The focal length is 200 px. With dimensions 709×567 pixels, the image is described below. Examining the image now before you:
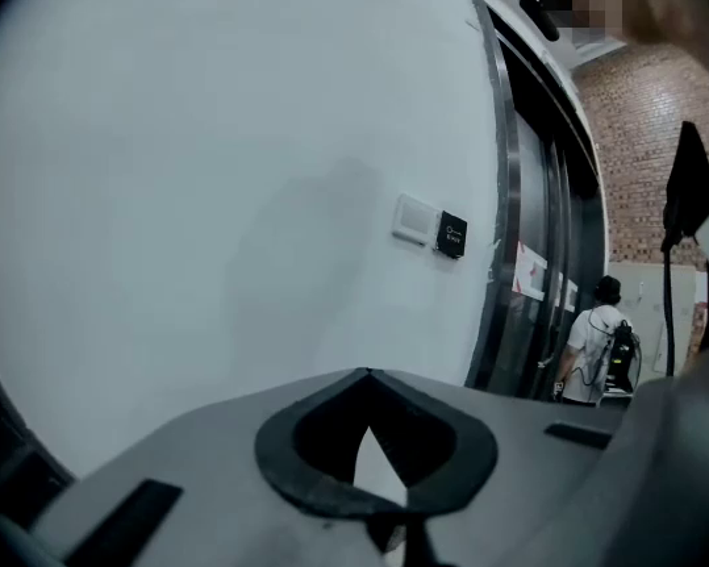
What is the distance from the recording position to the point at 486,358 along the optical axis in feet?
1.49

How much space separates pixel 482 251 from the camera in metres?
0.46

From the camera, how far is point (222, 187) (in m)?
0.28

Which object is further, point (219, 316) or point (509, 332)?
point (509, 332)

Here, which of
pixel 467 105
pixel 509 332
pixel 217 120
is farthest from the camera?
pixel 509 332

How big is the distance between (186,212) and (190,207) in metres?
0.01

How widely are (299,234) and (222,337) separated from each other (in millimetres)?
216

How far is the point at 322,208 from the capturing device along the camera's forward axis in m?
0.33

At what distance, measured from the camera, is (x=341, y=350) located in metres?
0.36

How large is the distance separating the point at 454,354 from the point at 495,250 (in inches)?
11.94

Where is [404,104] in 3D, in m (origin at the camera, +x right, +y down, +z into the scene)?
(0.112, -0.421, 0.359)

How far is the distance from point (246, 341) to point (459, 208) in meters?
0.53

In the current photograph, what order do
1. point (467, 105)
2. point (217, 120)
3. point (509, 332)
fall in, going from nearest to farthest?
point (217, 120), point (467, 105), point (509, 332)

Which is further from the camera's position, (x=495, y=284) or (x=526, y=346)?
(x=526, y=346)

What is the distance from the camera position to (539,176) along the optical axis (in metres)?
0.88

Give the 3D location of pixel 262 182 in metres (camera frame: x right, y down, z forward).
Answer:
(-0.155, -0.167, 0.294)

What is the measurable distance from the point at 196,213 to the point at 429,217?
17.27 inches

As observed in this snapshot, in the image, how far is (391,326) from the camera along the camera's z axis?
391 mm

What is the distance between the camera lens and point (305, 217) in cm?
32.3

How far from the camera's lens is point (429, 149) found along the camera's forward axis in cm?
38.8

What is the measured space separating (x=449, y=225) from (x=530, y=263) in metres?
0.88

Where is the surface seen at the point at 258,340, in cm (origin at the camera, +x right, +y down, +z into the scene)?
(-16.3, 9.6, 31.6)

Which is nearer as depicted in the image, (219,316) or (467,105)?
(219,316)
